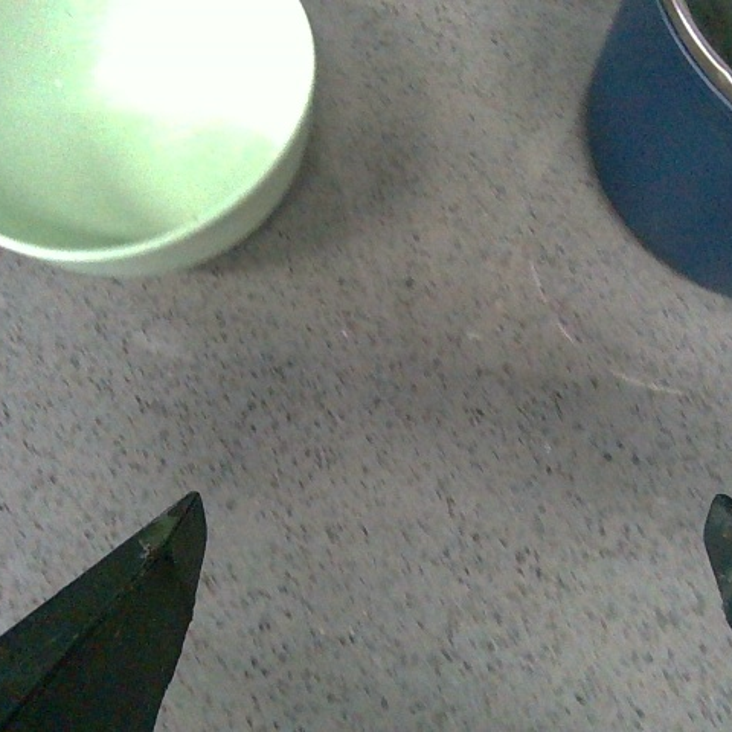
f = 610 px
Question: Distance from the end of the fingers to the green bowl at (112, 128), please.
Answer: Estimated at 238 mm.

